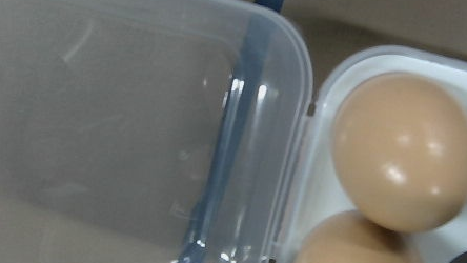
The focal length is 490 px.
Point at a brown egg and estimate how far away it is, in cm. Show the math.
Pixel: (405, 142)
Edges: (360, 84), (450, 219)
Apparent size = √((450 - 360)² + (219 - 84)²) = 162 px
Actual size ≈ 4.7 cm
Depth = focal length × actual size / apparent size = 490 × 4.7 / 162 = 14.2 cm
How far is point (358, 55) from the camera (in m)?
0.158
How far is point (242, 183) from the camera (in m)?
0.186
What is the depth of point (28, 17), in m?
0.183
